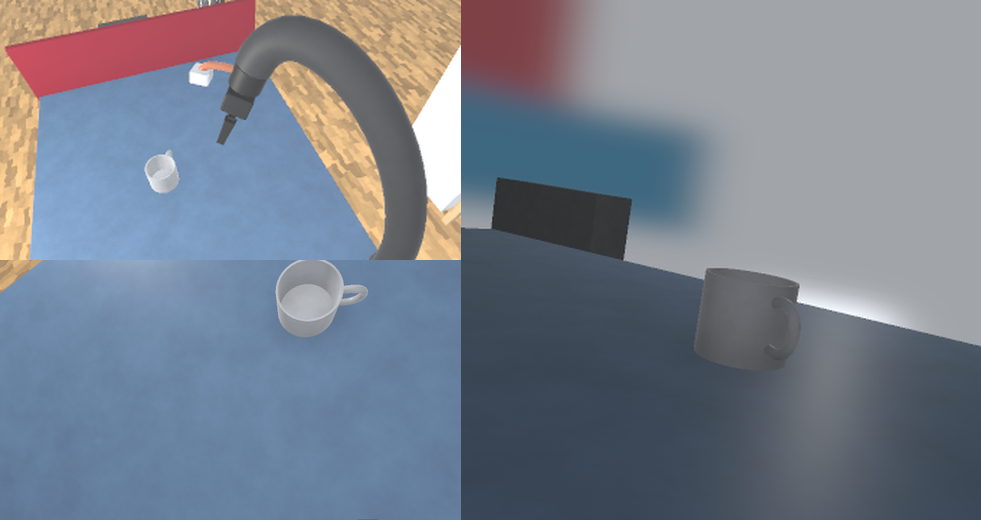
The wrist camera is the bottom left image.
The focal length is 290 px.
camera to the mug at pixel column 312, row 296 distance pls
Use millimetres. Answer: 456 millimetres
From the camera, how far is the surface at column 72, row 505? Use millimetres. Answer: 509 millimetres
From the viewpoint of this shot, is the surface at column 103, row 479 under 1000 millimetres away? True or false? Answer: True
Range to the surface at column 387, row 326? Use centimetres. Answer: 43.3 centimetres
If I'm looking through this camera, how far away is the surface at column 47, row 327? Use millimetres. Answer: 557 millimetres
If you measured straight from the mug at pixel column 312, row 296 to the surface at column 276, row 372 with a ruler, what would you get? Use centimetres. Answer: 13.2 centimetres
